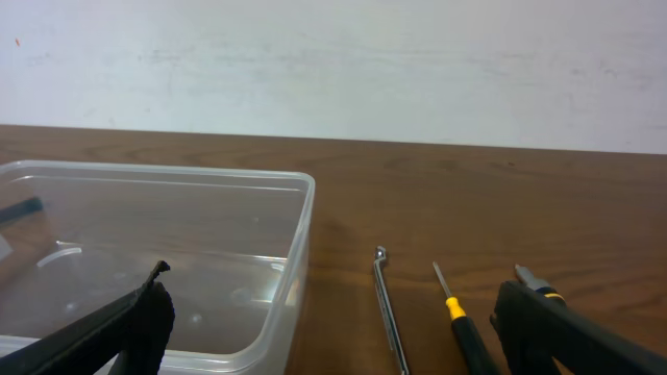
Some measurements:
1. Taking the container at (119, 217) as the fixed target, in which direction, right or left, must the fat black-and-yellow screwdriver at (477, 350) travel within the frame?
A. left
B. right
A
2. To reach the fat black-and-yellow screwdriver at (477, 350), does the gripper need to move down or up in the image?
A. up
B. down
B
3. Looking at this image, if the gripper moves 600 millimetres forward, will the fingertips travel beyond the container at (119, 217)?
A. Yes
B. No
A
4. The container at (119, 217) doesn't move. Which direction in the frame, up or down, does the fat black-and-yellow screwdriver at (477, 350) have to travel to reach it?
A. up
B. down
A
